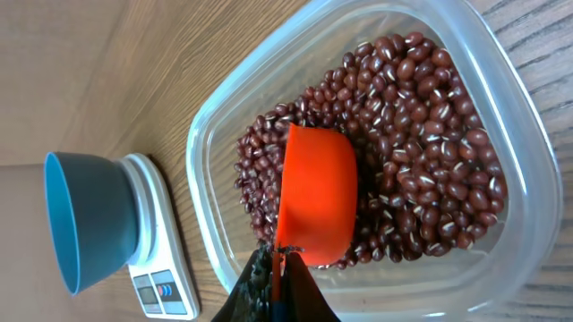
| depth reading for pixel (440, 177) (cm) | 11.1 |
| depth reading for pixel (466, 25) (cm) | 7.4 |
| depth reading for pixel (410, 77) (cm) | 11.7 |
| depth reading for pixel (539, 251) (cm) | 7.0 |
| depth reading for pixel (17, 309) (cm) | 84.3 |
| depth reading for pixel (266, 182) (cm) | 17.1 |
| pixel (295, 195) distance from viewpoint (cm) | 11.4 |
